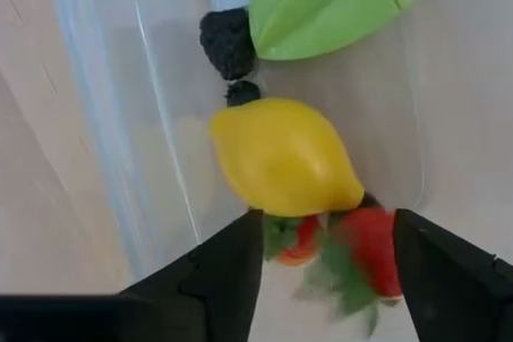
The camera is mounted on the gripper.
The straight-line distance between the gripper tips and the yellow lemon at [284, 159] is 2.7 centimeters.
